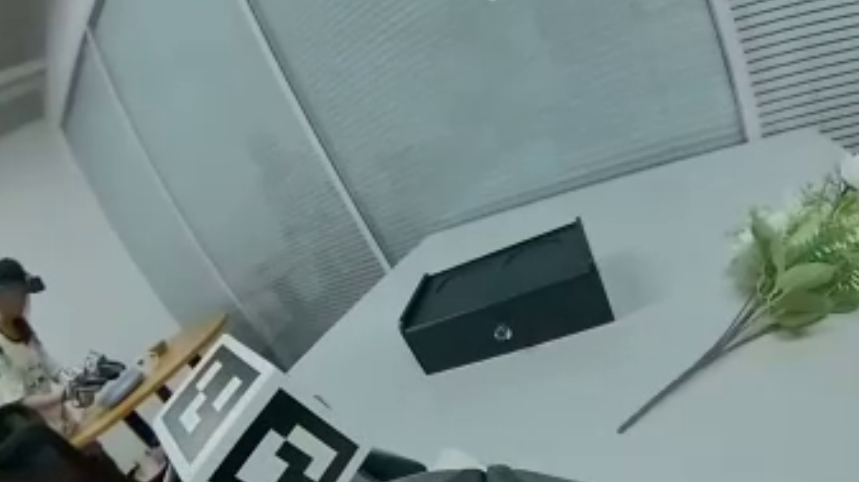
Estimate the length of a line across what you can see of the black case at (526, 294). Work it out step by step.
Actual size: about 23.9 cm
Opposite edges: (405, 339), (597, 269)
Size in pixels = sqrt((597 - 405)^2 + (339 - 269)^2) = 204 px
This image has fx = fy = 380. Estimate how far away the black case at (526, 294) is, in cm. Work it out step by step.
Depth = focal length * actual size / size in pixels = 380 * 23.9 / 204 = 44.5 cm
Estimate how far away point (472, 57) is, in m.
0.855
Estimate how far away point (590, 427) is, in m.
0.309
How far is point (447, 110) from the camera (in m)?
0.947
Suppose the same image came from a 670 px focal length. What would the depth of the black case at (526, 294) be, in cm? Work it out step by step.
Depth = focal length * actual size / size in pixels = 670 * 23.9 / 204 = 78.5 cm
